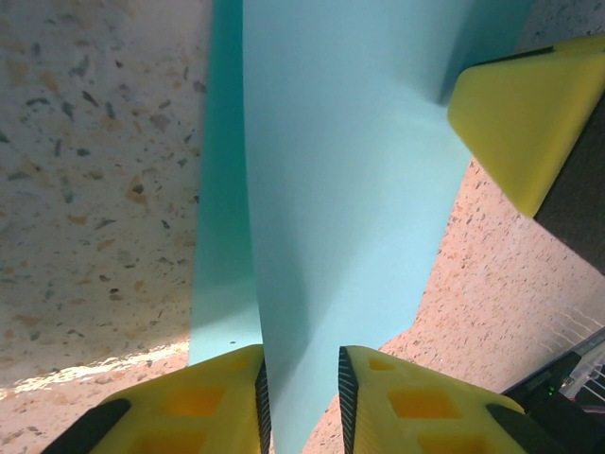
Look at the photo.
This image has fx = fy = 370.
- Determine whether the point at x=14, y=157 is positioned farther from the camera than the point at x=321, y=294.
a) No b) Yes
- a) No
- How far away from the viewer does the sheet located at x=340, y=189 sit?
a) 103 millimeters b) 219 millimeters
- a) 103 millimeters
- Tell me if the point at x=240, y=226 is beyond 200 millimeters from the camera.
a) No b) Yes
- a) No
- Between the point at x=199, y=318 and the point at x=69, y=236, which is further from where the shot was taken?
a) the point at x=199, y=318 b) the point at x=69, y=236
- a) the point at x=199, y=318
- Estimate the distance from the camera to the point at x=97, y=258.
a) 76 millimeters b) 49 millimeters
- a) 76 millimeters
